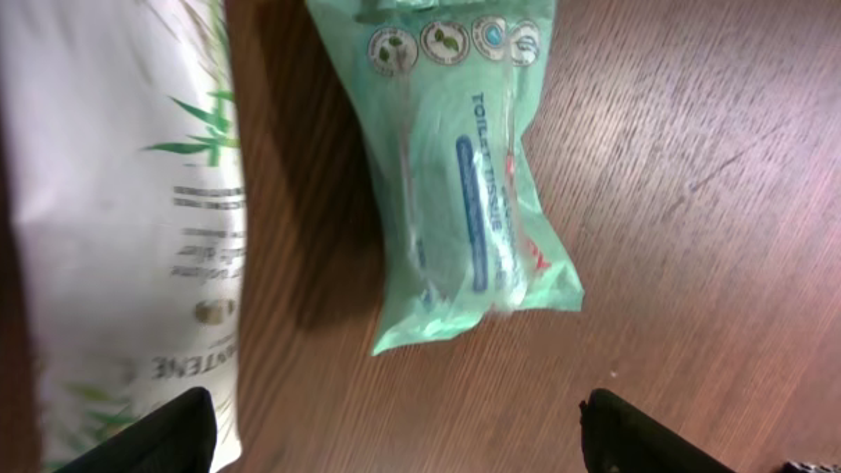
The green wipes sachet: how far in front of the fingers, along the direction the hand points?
About 2.3in.
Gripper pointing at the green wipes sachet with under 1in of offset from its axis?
No.
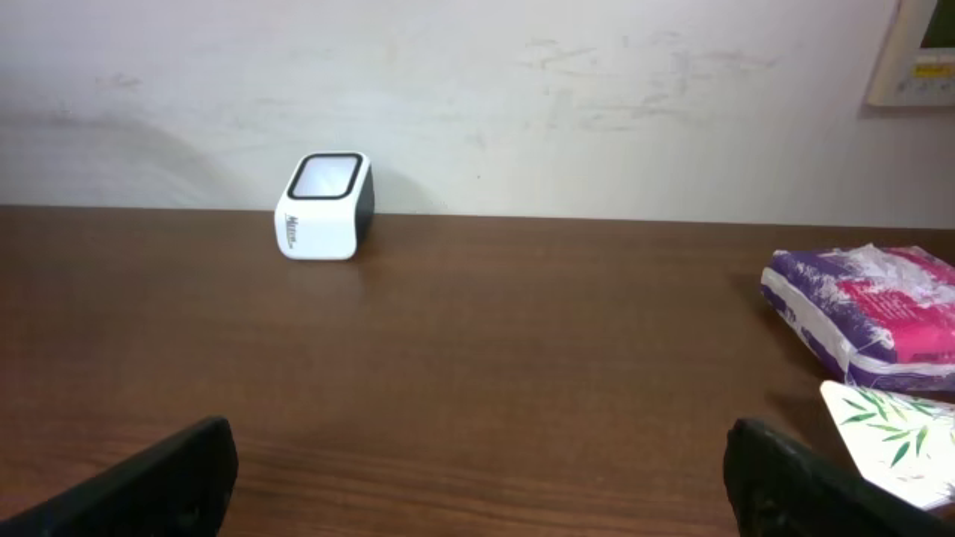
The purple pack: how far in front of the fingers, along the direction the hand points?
About 9.0in.
